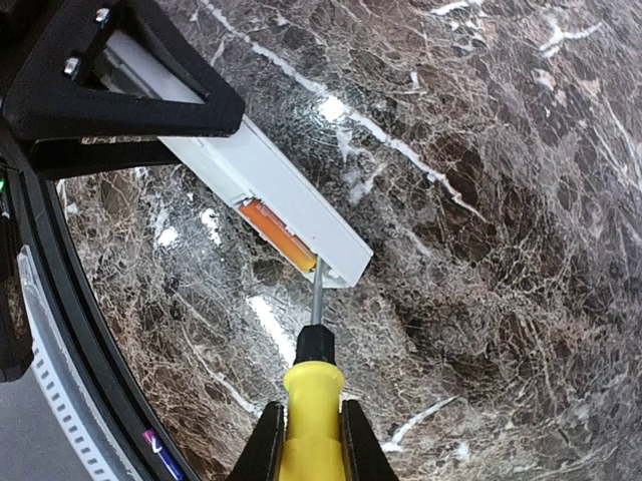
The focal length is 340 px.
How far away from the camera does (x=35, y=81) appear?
6.5cm

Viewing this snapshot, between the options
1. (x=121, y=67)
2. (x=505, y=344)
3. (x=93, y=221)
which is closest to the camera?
(x=121, y=67)

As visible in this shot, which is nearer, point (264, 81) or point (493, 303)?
point (493, 303)

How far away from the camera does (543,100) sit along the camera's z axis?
0.515 ft

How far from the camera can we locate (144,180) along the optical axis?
0.681ft

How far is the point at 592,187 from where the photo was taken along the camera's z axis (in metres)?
0.150

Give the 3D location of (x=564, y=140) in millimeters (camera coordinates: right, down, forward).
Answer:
(145, -57, 154)

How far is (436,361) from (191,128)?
0.160 m

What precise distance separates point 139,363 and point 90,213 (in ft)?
0.374

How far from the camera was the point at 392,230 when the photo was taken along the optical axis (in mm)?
175

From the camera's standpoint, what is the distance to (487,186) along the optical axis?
16.5cm

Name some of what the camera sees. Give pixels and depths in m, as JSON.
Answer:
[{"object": "yellow-handled screwdriver", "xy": [313, 421], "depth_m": 0.080}]

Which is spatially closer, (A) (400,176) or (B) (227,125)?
(B) (227,125)

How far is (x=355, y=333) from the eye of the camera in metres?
0.177

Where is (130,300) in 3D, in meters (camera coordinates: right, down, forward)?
(-0.122, 0.040, 0.208)

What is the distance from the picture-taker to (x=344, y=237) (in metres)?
0.148

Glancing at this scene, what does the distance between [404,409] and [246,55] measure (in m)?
0.233

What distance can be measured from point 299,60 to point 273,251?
4.52 inches
